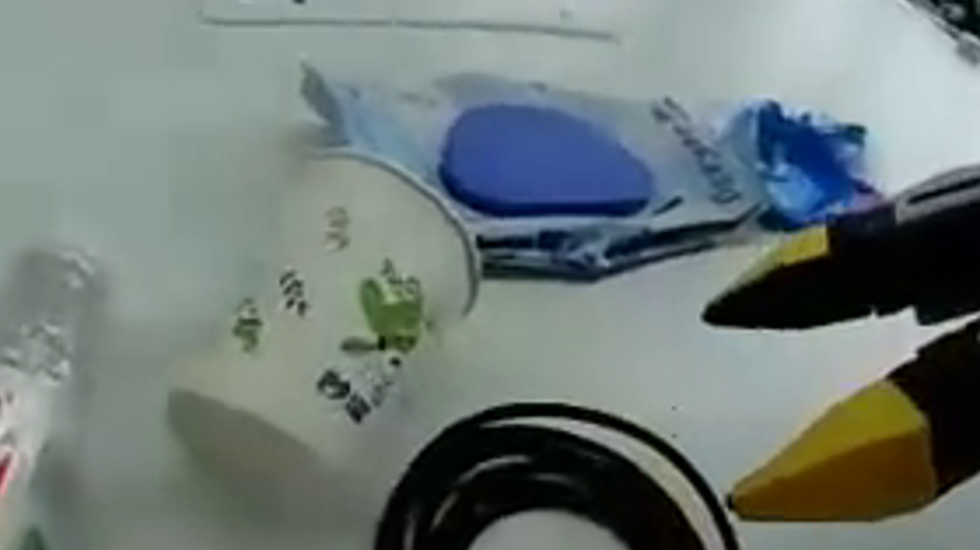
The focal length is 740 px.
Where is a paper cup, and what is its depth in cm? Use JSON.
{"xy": [372, 278], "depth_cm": 18.6}
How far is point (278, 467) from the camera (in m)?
0.177
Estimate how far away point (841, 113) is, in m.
0.523
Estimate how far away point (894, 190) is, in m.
0.447
